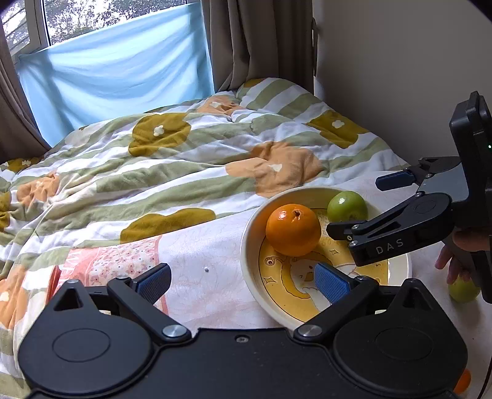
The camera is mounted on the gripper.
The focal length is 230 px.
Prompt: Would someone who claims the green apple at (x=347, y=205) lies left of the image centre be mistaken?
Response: yes

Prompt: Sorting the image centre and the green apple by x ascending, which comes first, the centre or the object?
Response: the centre

